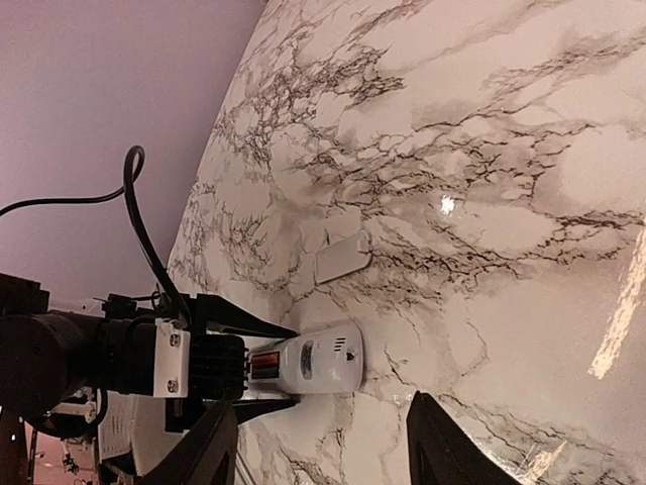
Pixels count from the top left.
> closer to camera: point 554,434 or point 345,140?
point 554,434
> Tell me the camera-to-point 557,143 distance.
143 mm
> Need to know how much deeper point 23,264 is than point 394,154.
360 mm
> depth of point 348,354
213 mm
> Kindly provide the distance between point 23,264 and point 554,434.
917 mm
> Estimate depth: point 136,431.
762 mm
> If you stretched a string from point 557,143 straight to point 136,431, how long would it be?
1037 mm
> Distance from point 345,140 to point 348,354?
177 mm
